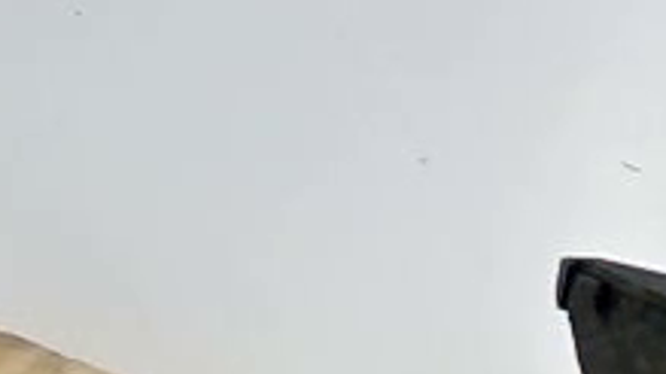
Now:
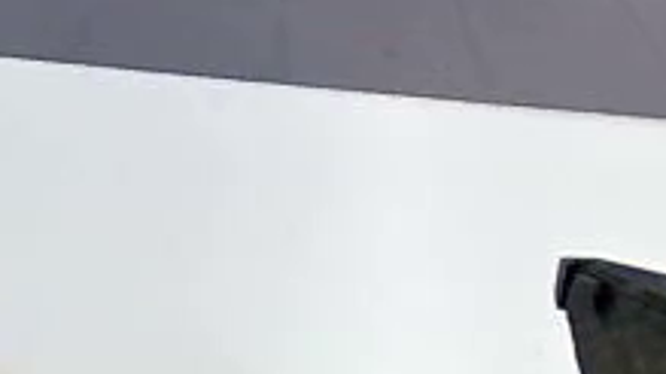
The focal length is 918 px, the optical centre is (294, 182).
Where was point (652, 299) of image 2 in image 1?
on the gripper
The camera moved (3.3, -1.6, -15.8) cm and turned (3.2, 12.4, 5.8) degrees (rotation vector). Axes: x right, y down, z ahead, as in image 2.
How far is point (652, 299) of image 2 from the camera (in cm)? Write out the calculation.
In image 1: it moves with the camera, so can't triangulate
Depth: about 8.3 cm
